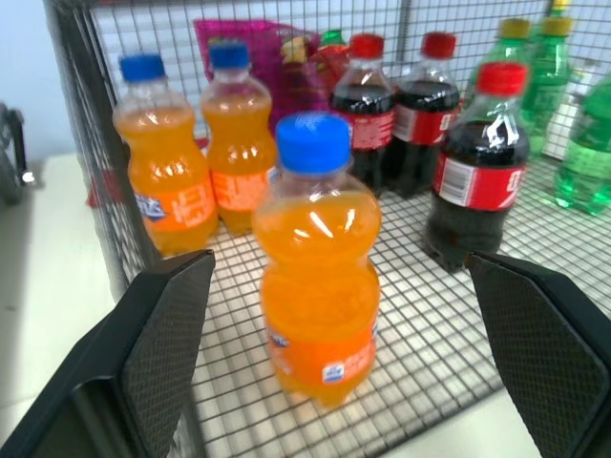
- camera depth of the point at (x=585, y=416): 6.0 cm
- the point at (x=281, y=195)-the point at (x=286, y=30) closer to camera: the point at (x=281, y=195)
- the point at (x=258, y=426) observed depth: 21.7 cm
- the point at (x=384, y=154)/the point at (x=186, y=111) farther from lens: the point at (x=384, y=154)
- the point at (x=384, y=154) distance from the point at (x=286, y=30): 18.4 cm
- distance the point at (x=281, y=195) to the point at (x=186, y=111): 17.6 cm
